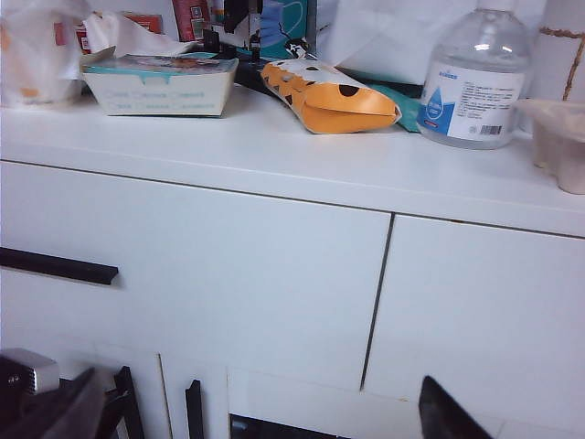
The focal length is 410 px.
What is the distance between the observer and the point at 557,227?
28.0cm

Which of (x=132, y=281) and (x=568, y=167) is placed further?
(x=132, y=281)

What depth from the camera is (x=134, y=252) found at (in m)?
0.356

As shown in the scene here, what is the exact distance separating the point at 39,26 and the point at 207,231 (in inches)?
9.13

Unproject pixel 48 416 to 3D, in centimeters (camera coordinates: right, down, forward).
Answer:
(-4.7, 3.7, 7.8)

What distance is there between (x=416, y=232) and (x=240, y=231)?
0.133m

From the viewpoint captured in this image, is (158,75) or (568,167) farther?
(158,75)

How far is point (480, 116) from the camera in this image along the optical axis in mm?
348

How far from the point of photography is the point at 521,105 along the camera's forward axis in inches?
13.14

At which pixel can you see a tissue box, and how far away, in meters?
(160, 82), 0.371 meters

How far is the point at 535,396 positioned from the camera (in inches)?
13.91

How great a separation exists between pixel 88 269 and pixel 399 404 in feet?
1.000

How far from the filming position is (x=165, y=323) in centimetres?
39.0

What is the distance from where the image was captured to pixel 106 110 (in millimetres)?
385

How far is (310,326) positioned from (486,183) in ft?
0.601

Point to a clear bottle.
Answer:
(475, 82)

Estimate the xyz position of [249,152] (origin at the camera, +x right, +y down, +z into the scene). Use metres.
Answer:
(-0.038, -0.053, 0.332)

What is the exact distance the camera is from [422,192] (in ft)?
0.938

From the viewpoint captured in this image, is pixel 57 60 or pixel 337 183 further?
pixel 57 60
